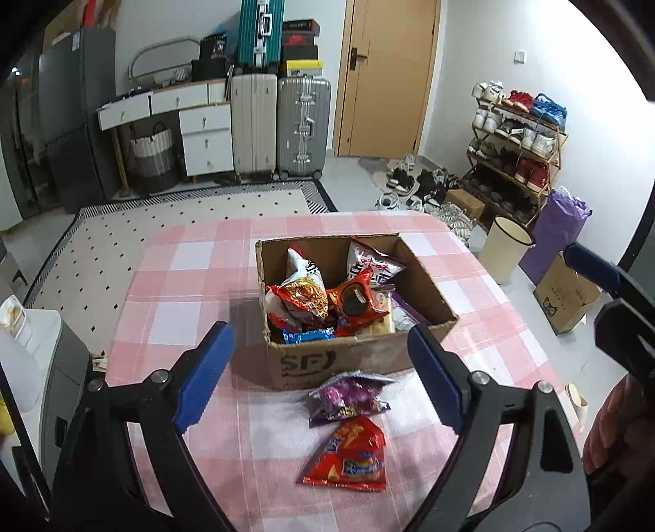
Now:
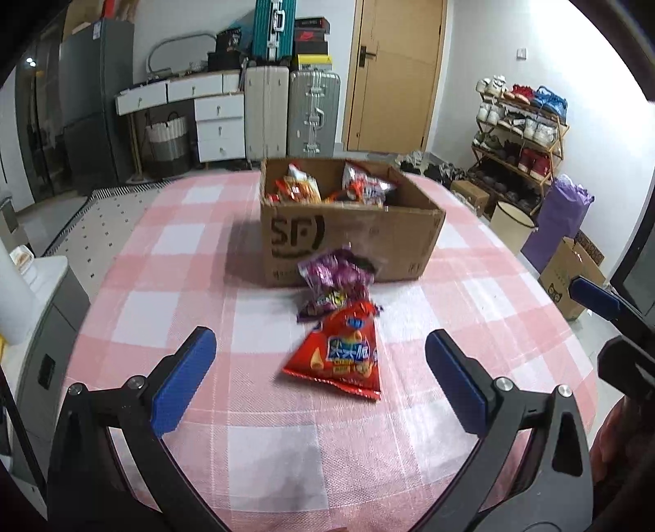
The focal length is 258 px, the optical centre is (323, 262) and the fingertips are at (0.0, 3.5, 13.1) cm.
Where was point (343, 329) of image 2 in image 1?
[356, 457]
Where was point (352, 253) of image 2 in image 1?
[363, 377]
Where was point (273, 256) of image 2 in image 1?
[283, 376]
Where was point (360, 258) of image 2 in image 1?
[370, 379]
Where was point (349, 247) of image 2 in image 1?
[360, 373]
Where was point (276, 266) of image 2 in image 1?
[286, 380]
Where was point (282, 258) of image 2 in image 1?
[292, 377]
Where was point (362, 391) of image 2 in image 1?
[371, 487]
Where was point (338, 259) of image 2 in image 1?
[349, 382]
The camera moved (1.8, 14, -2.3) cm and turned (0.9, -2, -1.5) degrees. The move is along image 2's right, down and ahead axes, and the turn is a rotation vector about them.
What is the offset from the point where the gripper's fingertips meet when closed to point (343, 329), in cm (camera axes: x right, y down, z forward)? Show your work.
Same point in image 1: (356, 457)
Lens distortion: too large to triangulate
Estimated depth ≈ 24.5 cm
Right of the camera = (x - centre x) · depth / focal length = (343 - 323) · 24.5 / 258 = 1.9 cm
Down from the camera = (y - centre y) · depth / focal length = (329 - 262) · 24.5 / 258 = 6.4 cm
From the fingertips = (right, down, depth) - fingertips = (1.9, 6.4, 24.5) - (0.0, 3.5, 13.1) = (1.9, 2.9, 11.4) cm
Between the fingers? no
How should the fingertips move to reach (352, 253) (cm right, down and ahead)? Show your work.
Same point in image 1: (363, 377)
Lens distortion: small
With the camera's turn undone = (363, 377) rotated by (-0.9, 2, 1.5) degrees = (369, 384)
Disparity in y = 384 - 253 = 131 px
Pixels from centre = 384 - 262 = 122 px
Depth = (focal length · move down - pixels from centre · move ahead) / disparity = (258 · 14 - 122 · (-2.3)) / 131 = (3612 - (-280.6)) / 131 = 3892.6 / 131 = 29.7 cm
Right of the camera = (x - centre x) · depth / focal length = (352 - 323) · 29.7 / 258 = 3.3 cm
Down from the camera = (y - centre y) · depth / focal length = (253 - 262) · 29.7 / 258 = -1.0 cm
From the fingertips = (right, down, depth) - fingertips = (3.3, -1.0, 29.7) - (0.0, 3.5, 13.1) = (3.3, -4.5, 16.6) cm
Between the fingers? no
